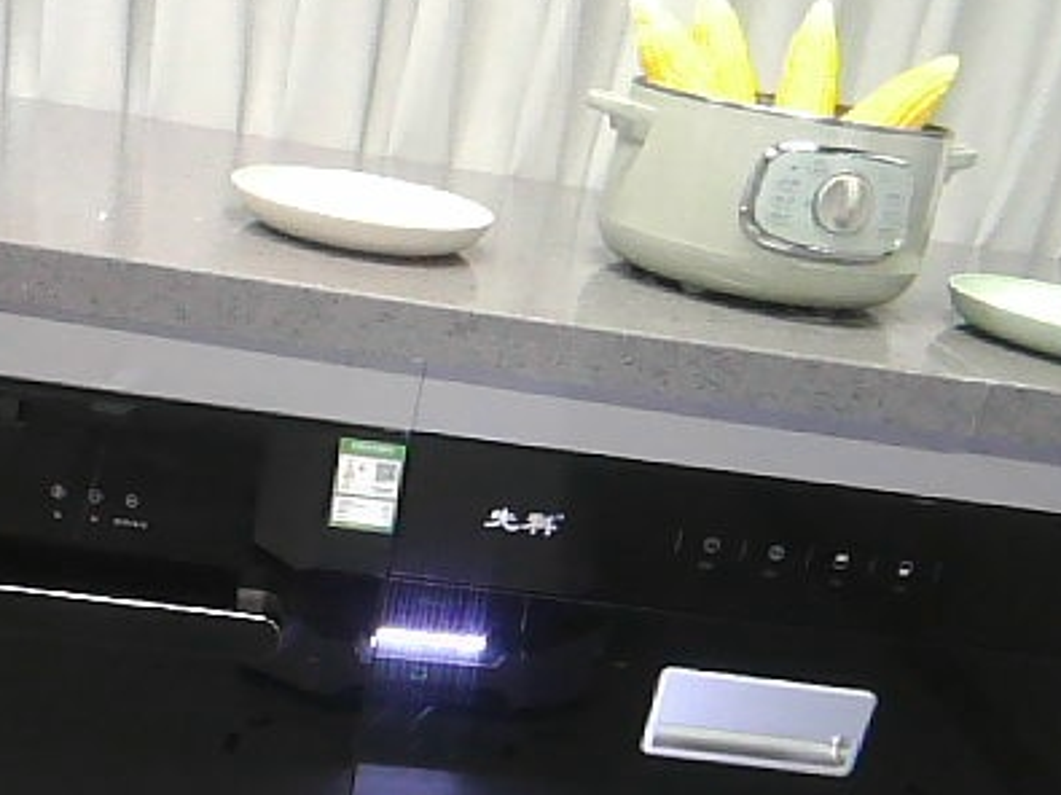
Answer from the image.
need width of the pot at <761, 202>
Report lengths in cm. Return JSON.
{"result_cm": 12.3}
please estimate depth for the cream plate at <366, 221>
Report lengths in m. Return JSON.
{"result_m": 0.902}
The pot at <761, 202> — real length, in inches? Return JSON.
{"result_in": 9.1}
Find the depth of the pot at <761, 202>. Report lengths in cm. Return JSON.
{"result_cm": 90.9}
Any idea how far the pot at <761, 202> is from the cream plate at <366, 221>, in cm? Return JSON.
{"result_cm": 26.8}
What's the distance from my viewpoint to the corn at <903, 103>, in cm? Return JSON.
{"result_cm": 99.5}
